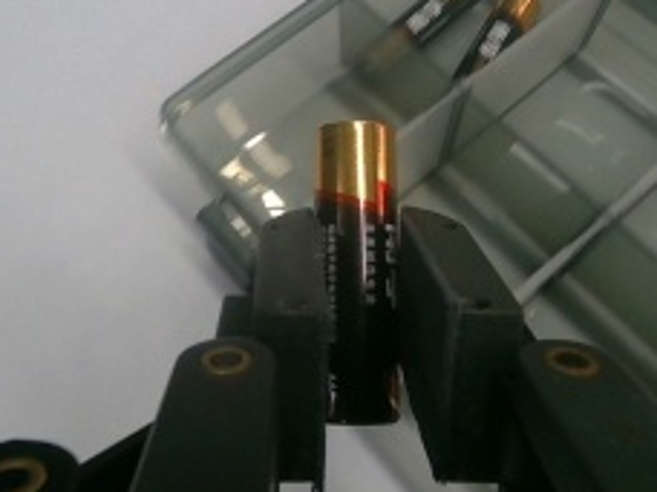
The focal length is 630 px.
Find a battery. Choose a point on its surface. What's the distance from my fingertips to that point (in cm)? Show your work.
Where the fingertips would meet: pixel (348, 271), depth ≈ 11.2 cm
Battery: pixel (355, 165), depth ≈ 10.6 cm
Forward = object depth - fingertip depth = 10.6 - 11.2 = -0.6 cm
Right of the fingertips ≈ 0.1 cm
Down from the fingertips ≈ -1.8 cm
Distance = √(forward² + right² + down²) = √((-0.6)² + 0.1² + (-1.8)²) = 1.9 cm
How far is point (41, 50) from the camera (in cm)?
23.0
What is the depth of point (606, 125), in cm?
19.8
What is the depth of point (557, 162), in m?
0.195
